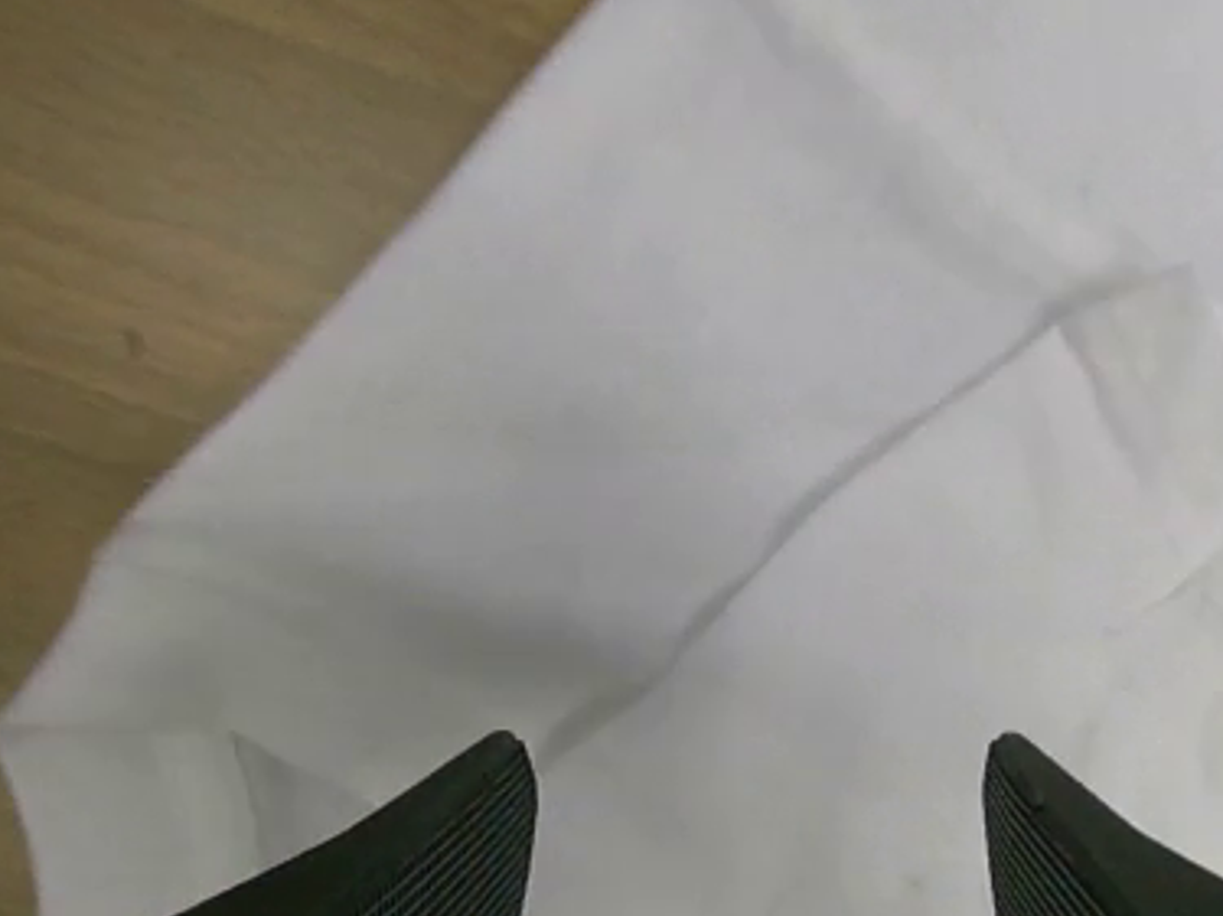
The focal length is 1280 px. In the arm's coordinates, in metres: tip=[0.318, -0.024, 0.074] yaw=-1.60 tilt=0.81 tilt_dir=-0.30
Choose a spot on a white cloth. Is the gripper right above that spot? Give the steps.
White cloth: at (1175, 291)
Going straight down, the gripper lands at: (667, 681)
Offset right in the image ≈ 0.088 m
Offset up in the image ≈ 0.064 m
Image right, in the arm's axes = (cos(yaw), sin(yaw)) = (cos(-1.60), sin(-1.60)) = (-0.029, -1.000)
Image up, in the arm's axes = (-sin(yaw), cos(yaw)) = (1.000, -0.029)
Move = offset right × image right + offset up × image up = 0.088 × (-0.029, -1.000) + 0.064 × (1.000, -0.029) = (0.061, -0.090) m
New position = tip + move = (0.318, -0.024) + (0.061, -0.090) = (0.379, -0.114) m
Distance to move = √(0.061² + (-0.090)²) = 0.109 m
Lined up (within 0.02 m)? 0.109 ≥ 0.02, so no
